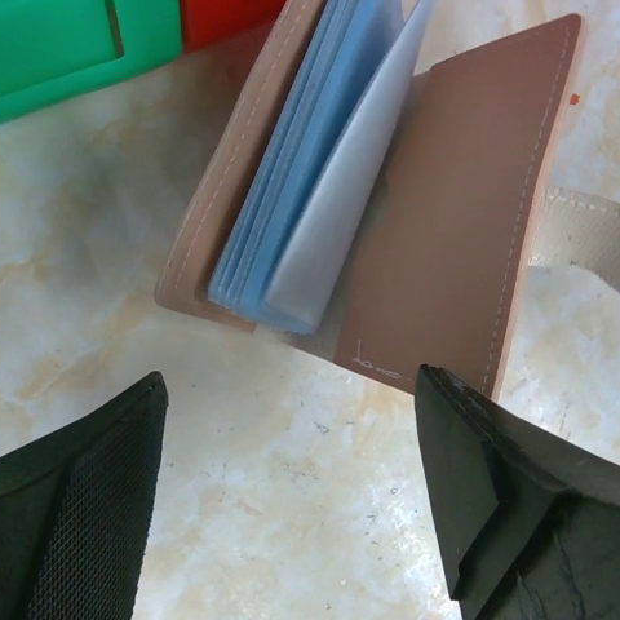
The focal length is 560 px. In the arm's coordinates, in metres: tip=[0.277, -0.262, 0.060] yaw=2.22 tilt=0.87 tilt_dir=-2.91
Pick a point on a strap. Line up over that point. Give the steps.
Strap: at (593, 235)
Going straight down, the gripper lands at: (242, 355)
Offset right in the image ≈ 0.067 m
Offset up in the image ≈ 0.039 m
Image right, in the arm's axes = (cos(yaw), sin(yaw)) = (cos(2.22), sin(2.22)) = (-0.605, 0.797)
Image up, in the arm's axes = (-sin(yaw), cos(yaw)) = (-0.797, -0.605)
Move = offset right × image right + offset up × image up = 0.067 × (-0.605, 0.797) + 0.039 × (-0.797, -0.605) = (-0.072, 0.030) m
New position = tip + move = (0.277, -0.262) + (-0.072, 0.030) = (0.205, -0.232) m
Distance to move = √((-0.072)² + 0.030²) = 0.078 m
Lined up before the move (within 0.02 m)? 0.078 ≥ 0.02, so no
